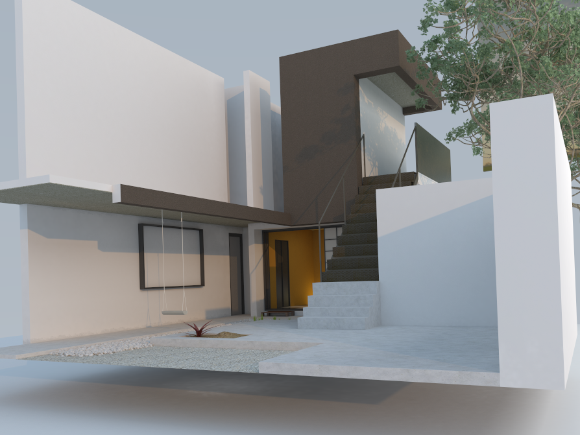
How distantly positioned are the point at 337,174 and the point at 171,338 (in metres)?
5.49

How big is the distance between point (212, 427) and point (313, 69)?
8674mm

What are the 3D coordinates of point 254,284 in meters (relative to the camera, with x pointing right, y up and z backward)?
(-0.83, -1.58, -13.33)

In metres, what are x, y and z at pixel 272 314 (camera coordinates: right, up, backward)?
(-0.41, -2.31, -13.45)

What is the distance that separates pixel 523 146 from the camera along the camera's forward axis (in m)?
4.70

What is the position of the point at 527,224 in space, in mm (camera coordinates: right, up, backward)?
(1923, -58, -4628)

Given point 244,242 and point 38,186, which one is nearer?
point 38,186

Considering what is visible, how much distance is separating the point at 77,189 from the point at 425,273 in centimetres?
531

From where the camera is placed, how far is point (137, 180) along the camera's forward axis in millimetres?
11330

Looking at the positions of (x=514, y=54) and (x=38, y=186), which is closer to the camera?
(x=38, y=186)

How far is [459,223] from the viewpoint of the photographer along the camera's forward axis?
883cm

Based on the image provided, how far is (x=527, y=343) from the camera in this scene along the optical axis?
4.54 metres

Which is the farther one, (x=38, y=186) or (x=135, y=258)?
(x=135, y=258)

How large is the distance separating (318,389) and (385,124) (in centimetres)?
787

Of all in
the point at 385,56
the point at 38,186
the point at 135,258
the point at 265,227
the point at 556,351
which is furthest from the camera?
the point at 265,227

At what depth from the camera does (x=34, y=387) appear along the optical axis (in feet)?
29.0

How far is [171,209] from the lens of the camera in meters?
9.13

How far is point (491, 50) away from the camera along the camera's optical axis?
9.46m

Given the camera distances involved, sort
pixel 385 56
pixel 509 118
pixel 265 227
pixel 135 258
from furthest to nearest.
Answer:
pixel 265 227 → pixel 385 56 → pixel 135 258 → pixel 509 118

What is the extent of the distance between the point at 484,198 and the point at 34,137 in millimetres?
7116

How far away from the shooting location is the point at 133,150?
11.3 metres

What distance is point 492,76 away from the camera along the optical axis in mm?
10839

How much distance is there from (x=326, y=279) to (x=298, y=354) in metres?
3.91
